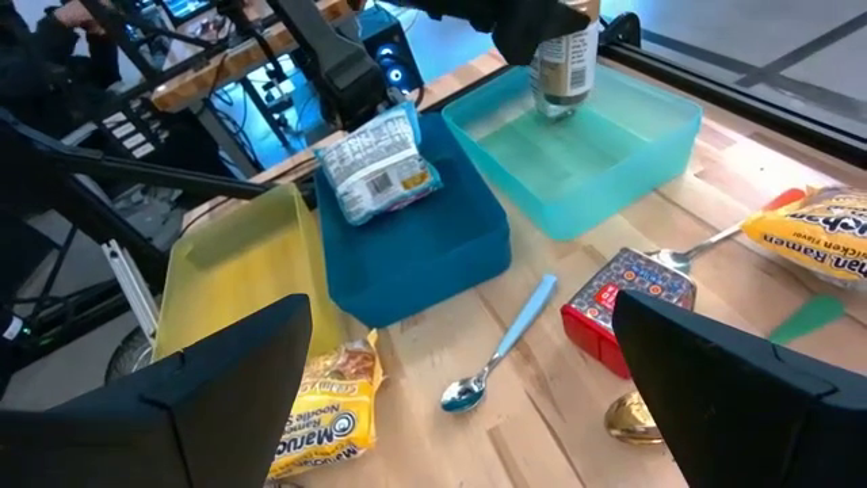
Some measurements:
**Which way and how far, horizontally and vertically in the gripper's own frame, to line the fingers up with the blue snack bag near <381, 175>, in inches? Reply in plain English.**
The alignment correction needed for the blue snack bag near <381, 175> in the tool frame is 2.9 inches to the left and 2.3 inches down.

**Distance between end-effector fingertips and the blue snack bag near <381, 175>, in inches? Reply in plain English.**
The blue snack bag near <381, 175> is 17.7 inches away.

